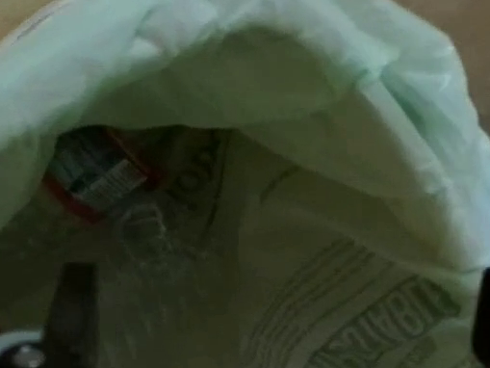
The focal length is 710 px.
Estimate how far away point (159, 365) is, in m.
0.307
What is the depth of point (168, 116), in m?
0.234
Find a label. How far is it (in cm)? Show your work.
Location: (96, 172)
Edges: (62, 203), (123, 144)
Apparent size = sqrt((123 - 62)**2 + (203 - 144)**2) = 85 px
Physical size ~ 3.9 cm
Distance from the camera = focal length * physical size / apparent size = 710 * 3.9 / 85 = 32.6 cm
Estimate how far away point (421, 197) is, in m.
0.196
